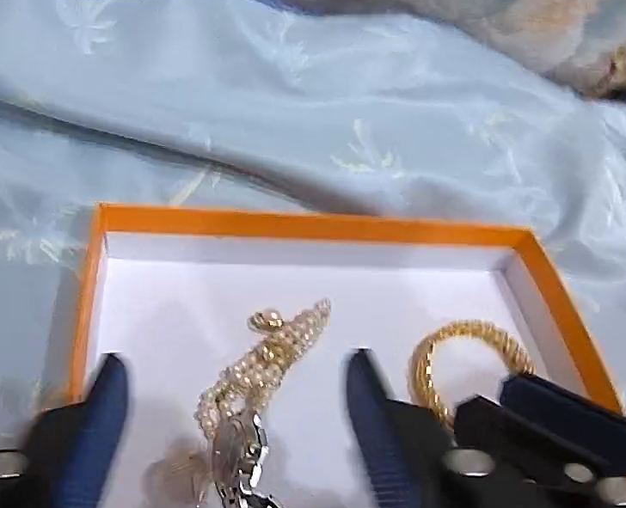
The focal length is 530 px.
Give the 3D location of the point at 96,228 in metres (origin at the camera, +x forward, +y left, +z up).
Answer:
(0.186, 0.080, 0.009)

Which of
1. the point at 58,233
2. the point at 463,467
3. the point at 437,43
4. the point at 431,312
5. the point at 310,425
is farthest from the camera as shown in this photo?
the point at 437,43

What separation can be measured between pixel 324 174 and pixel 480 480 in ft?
0.606

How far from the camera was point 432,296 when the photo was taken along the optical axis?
24.4 centimetres

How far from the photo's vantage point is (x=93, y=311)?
17.8 centimetres

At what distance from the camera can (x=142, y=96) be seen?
0.786ft

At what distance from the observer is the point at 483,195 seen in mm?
274

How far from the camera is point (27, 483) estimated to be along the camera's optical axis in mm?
69

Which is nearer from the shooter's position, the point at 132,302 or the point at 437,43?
the point at 132,302

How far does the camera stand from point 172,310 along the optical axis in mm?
204

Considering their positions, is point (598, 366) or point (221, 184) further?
point (221, 184)

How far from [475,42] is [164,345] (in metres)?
0.272

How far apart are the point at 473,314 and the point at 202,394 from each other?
131 millimetres

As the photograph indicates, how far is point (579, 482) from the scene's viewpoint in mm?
82

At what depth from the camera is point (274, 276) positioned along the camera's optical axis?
228 millimetres

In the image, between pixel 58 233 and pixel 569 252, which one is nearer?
pixel 58 233

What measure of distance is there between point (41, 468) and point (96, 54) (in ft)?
0.738

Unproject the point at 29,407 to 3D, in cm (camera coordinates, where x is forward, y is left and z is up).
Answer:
(15.9, 9.6, -5.5)

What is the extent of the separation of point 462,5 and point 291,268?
8.98 inches

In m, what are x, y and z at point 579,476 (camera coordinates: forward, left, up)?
(0.086, -0.052, -0.042)

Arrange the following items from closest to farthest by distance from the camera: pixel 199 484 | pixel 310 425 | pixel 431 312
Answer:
pixel 199 484 < pixel 310 425 < pixel 431 312

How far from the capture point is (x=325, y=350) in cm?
21.0
